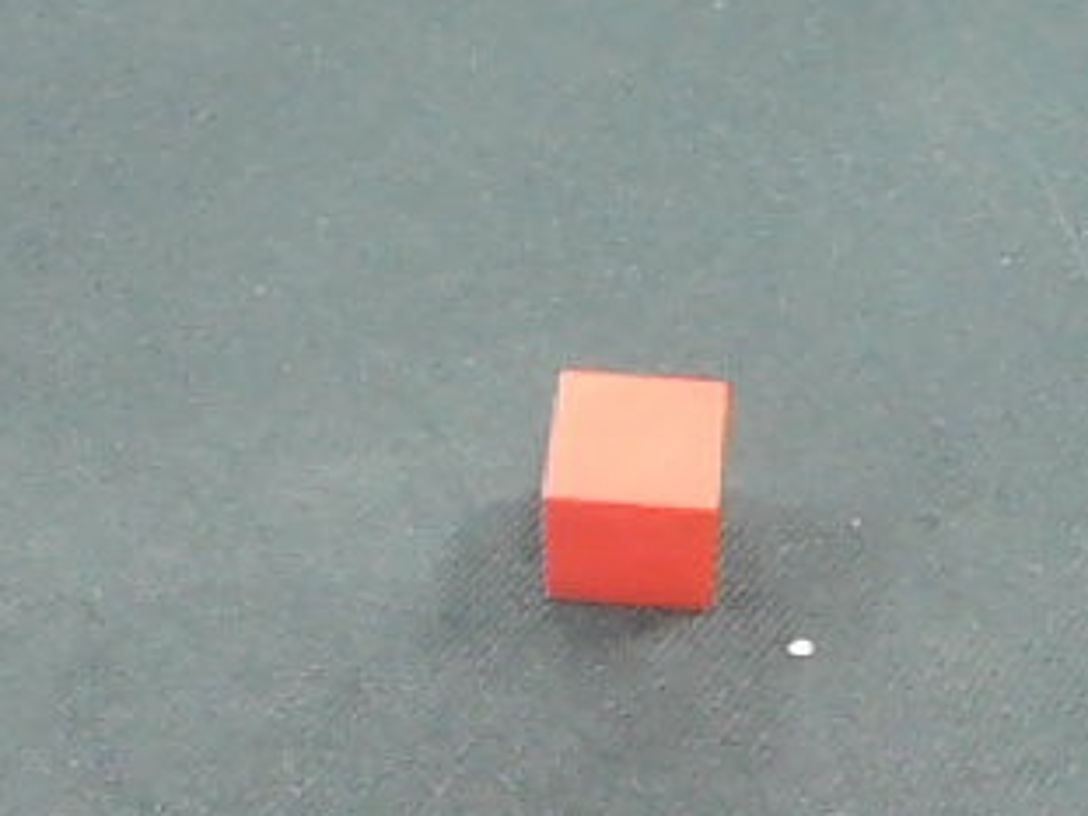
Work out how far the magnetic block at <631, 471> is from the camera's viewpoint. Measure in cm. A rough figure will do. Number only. 33
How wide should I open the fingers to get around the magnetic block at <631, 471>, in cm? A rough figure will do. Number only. 3
